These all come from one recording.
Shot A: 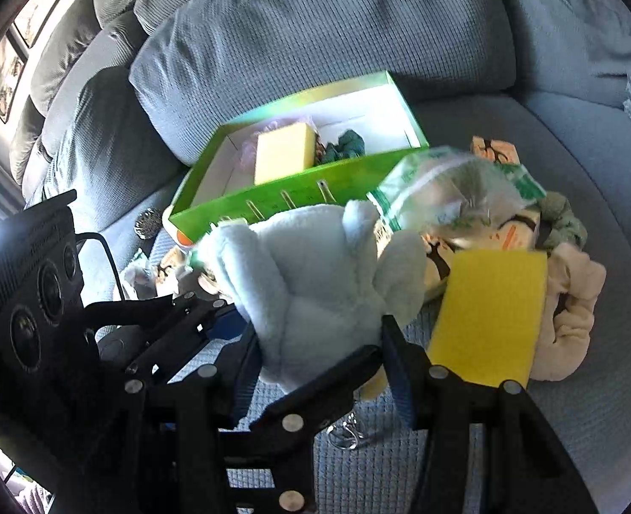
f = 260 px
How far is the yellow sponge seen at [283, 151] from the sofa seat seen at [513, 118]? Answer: 33.9cm
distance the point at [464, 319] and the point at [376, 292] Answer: 5.7cm
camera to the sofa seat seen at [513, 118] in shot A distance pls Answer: 26.2cm
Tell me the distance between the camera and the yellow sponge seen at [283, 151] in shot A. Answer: 25.7cm
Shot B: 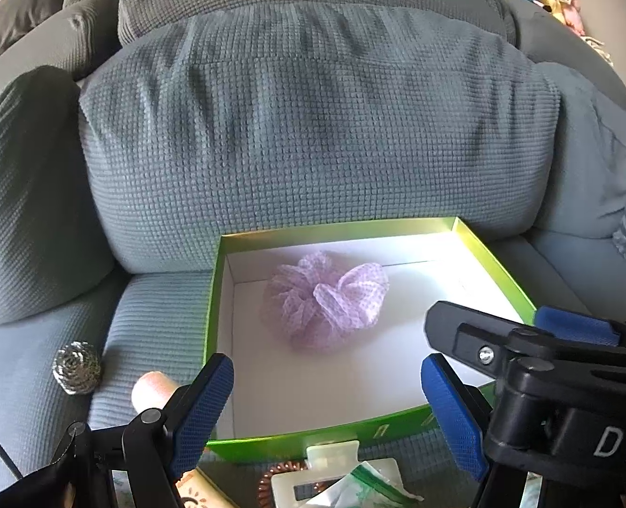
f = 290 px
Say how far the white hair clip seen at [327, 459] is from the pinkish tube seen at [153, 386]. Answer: 13.9cm
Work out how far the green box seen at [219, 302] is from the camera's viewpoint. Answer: 23.7cm
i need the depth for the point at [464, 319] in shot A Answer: 12.0cm
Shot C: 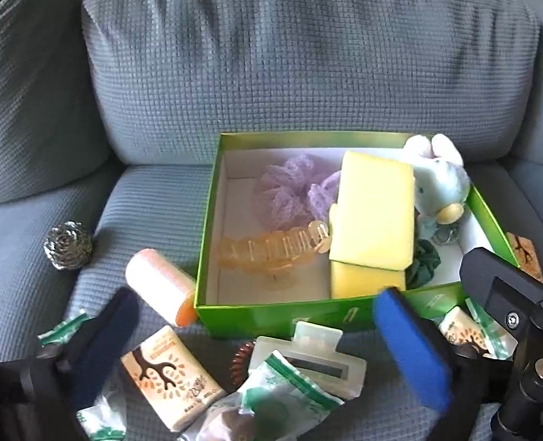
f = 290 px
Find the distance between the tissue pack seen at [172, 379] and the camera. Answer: 18.5cm
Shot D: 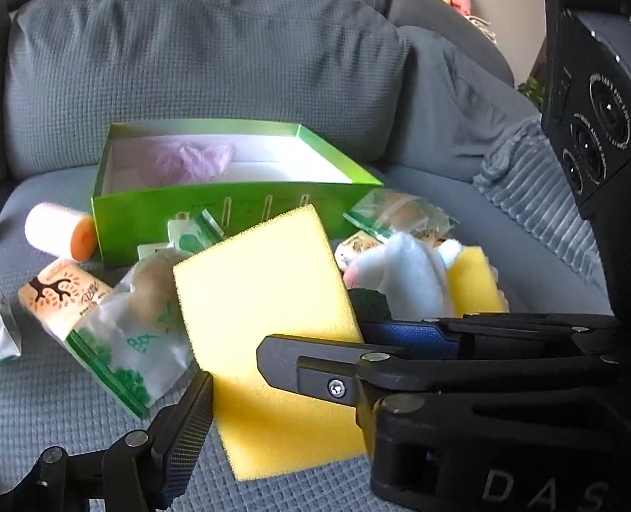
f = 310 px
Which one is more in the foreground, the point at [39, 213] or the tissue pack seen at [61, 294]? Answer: the tissue pack seen at [61, 294]
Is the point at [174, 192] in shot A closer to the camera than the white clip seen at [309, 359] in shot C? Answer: no
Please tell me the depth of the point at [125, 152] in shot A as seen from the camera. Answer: 40.7cm
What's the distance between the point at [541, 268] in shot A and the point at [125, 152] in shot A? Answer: 64.3cm
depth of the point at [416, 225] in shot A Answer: 14.8cm
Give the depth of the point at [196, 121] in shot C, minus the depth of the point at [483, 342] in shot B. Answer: 23.3cm
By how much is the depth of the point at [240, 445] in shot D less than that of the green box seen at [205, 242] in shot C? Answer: 12.6cm
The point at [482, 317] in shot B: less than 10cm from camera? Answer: yes
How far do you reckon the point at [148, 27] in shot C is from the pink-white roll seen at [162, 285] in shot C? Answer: 25.7cm
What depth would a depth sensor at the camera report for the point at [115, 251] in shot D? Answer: 21.3cm
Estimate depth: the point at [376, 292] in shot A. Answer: 10.9cm
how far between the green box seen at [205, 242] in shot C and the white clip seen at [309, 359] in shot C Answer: 11.8cm
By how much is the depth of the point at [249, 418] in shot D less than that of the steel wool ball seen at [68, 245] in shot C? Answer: 17.2cm
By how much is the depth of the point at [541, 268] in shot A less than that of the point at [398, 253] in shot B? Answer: 23.5cm
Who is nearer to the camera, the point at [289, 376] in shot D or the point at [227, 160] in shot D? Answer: the point at [289, 376] in shot D
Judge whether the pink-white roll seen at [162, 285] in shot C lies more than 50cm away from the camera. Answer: no
